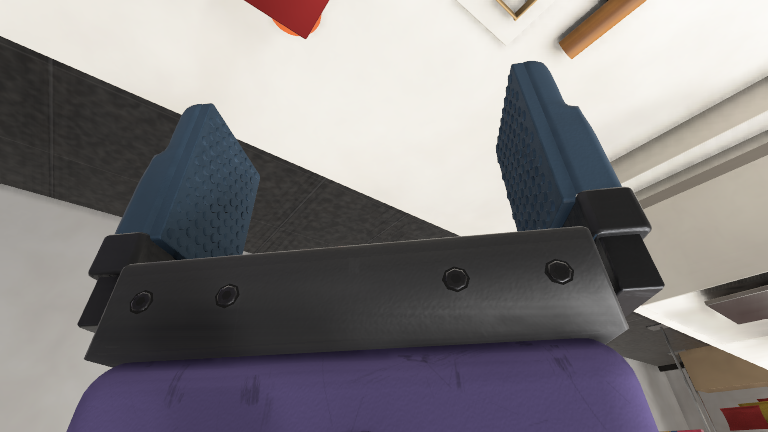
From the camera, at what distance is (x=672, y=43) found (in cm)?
53.0

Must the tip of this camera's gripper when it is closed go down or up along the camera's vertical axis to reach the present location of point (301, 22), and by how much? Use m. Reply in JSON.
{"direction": "up", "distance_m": 0.168}

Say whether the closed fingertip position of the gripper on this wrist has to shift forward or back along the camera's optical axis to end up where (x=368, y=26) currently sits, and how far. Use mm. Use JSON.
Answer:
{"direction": "forward", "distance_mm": 373}

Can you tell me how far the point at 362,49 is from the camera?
528 mm

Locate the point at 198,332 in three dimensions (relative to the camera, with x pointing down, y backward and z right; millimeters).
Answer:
(21, -65, -34)

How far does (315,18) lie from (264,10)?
0.05 metres

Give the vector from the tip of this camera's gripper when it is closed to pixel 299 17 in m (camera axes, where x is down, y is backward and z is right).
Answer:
(-0.171, -0.234, -0.080)

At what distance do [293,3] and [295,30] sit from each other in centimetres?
2.7

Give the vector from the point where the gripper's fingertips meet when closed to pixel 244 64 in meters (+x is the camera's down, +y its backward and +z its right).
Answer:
(-0.200, -0.417, -0.207)

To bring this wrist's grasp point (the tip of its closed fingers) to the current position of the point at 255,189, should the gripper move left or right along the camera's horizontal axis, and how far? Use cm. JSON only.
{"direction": "left", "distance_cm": 4.5}

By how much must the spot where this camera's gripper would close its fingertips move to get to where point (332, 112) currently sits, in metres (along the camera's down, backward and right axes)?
(-0.150, -0.495, -0.084)

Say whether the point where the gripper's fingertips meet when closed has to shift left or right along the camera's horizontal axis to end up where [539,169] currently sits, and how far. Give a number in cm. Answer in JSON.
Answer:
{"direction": "right", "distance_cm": 4.6}

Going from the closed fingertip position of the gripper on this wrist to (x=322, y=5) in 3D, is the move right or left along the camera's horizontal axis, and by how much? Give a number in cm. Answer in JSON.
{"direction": "left", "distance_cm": 5.5}

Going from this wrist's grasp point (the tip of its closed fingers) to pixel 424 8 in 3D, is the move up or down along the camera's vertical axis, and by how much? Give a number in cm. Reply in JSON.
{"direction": "up", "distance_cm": 25.0}

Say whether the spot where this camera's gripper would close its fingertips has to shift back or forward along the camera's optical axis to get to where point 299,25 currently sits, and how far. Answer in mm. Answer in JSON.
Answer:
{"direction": "forward", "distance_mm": 241}

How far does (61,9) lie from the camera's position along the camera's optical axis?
47.3cm

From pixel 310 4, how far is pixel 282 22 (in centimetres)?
3.6

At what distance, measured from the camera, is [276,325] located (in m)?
0.06

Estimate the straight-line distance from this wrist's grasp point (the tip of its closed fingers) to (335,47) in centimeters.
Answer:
45.7

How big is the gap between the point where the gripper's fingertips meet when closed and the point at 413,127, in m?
0.55
